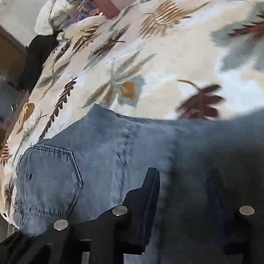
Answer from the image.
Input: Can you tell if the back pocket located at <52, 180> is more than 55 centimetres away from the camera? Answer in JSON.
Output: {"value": false}
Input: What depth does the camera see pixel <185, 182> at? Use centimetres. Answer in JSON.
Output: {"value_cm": 15.5}
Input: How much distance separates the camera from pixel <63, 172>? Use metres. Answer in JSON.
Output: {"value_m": 0.278}
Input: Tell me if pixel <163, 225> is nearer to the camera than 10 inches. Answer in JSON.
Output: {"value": true}
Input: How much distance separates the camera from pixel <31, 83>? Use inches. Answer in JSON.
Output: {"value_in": 33.0}
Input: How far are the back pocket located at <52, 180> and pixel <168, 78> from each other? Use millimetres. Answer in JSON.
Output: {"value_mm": 229}
